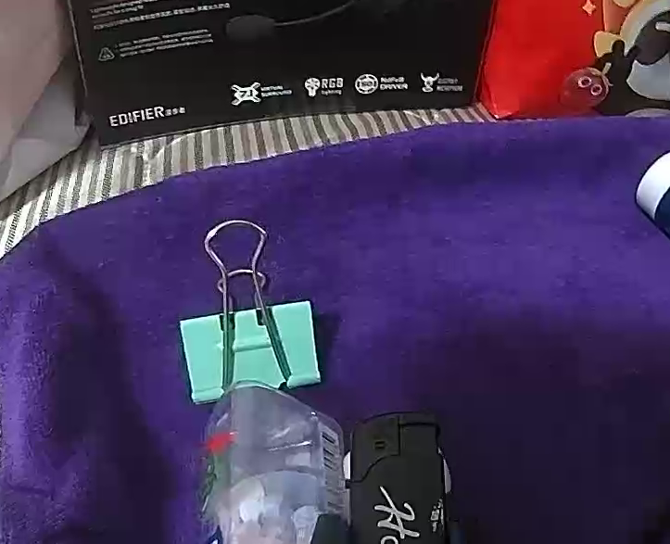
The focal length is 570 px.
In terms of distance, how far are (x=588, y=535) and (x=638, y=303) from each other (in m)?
0.105

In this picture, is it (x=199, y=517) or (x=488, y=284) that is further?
(x=488, y=284)

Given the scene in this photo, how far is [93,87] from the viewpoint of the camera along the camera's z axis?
258 millimetres

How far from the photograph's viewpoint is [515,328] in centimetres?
19.7

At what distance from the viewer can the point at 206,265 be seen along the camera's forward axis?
0.666 feet

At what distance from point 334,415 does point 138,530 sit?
0.069m

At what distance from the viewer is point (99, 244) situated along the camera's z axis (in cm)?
18.9

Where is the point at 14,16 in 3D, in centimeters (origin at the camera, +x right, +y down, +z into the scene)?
(-13.9, -11.8, 20.2)

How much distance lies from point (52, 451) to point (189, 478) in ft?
0.144

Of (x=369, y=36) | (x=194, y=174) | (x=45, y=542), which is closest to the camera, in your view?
(x=45, y=542)

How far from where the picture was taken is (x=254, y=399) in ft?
0.436

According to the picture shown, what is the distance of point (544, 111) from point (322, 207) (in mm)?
166

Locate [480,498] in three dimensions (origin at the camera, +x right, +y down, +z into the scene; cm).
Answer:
(4.2, 6.5, 15.2)

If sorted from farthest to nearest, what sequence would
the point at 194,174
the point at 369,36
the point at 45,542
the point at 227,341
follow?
the point at 369,36 > the point at 194,174 > the point at 227,341 > the point at 45,542

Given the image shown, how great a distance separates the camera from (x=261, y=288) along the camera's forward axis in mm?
204

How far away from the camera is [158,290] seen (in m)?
0.194

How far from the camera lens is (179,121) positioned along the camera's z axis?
0.936 ft

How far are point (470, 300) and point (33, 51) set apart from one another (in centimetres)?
22.4

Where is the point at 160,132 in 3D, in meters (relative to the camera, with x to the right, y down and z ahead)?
(-0.092, -0.076, 0.287)

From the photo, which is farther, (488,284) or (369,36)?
(369,36)

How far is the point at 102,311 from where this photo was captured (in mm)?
182

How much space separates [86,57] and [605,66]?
0.885ft

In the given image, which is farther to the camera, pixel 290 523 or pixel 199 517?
pixel 199 517
